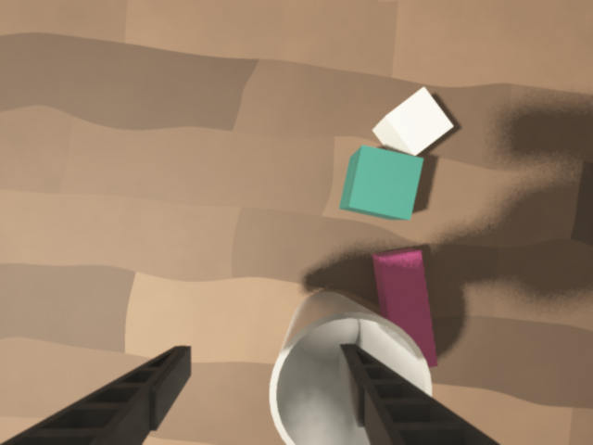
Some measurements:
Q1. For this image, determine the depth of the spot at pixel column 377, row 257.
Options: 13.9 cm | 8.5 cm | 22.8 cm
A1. 22.8 cm

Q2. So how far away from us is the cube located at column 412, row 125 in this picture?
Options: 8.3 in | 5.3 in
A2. 8.3 in

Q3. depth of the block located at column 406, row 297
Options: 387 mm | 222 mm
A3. 222 mm

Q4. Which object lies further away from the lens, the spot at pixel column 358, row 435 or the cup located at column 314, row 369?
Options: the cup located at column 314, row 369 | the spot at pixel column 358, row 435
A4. the cup located at column 314, row 369

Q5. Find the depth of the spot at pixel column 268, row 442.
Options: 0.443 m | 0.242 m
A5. 0.242 m

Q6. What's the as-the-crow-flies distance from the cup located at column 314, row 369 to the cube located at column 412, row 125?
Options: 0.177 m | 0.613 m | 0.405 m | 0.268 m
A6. 0.177 m

